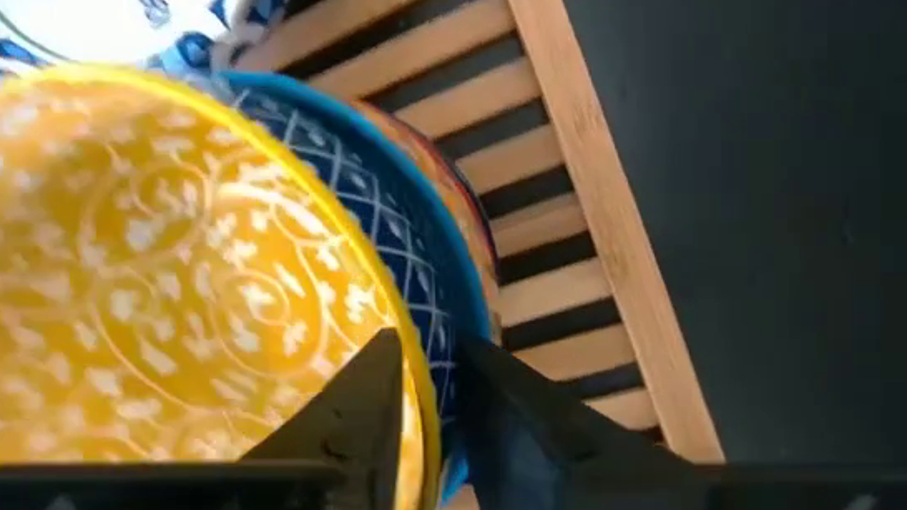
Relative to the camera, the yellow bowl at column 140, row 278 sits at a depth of 151 millimeters.
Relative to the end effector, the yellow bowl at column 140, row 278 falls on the left.
